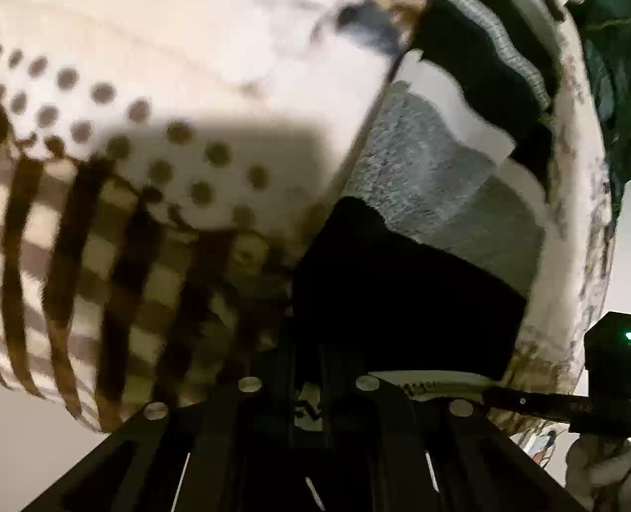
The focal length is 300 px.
Along the camera's viewing axis, the surface at (391, 139) is 0.170 m out.
The range from the camera to the bed at (112, 22) is 0.094 m.
The surface at (354, 12) appears at a camera distance of 0.140 m.
The distance between the lens and the surface at (94, 153) is 0.106 m.
The image puts the sweater at (424, 185) at a depth of 0.185 m.
The direct distance between the sweater at (424, 185) and the bed at (112, 22) works out to 0.209 m.
The distance between the lens and the surface at (232, 256) is 0.149 m.
